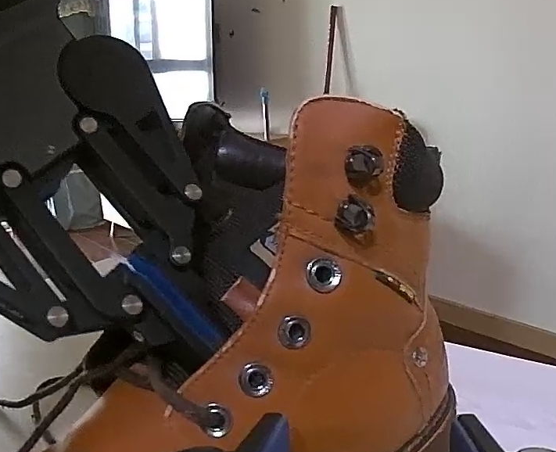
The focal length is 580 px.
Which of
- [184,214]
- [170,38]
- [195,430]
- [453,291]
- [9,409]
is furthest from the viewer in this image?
[170,38]

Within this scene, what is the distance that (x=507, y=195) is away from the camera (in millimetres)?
1533

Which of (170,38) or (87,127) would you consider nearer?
(87,127)

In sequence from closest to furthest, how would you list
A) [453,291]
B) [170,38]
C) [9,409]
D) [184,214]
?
[184,214], [9,409], [453,291], [170,38]

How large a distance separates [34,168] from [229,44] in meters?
2.334

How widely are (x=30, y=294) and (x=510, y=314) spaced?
164.7cm

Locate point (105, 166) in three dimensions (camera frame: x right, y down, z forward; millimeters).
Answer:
(-60, -21, 195)

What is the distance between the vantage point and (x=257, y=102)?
7.563 feet

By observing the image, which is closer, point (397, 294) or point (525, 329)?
point (397, 294)

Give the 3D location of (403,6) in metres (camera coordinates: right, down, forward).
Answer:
(0.366, -0.688, 1.673)

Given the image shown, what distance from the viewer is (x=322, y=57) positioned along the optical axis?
1988mm

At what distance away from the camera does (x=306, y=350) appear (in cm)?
17.5

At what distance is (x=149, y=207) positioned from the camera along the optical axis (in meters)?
0.197

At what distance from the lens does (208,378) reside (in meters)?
0.171

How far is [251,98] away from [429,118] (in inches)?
34.49

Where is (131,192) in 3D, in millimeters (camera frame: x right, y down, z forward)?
(-51, -12, 197)

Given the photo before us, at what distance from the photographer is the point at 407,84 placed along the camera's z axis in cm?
172.7

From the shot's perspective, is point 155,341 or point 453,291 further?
point 453,291

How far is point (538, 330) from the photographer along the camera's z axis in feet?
5.041

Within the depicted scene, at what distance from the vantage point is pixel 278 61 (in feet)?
7.103

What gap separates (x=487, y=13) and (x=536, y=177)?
0.481 meters

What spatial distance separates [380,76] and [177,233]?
5.639ft

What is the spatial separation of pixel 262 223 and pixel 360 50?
1745 mm
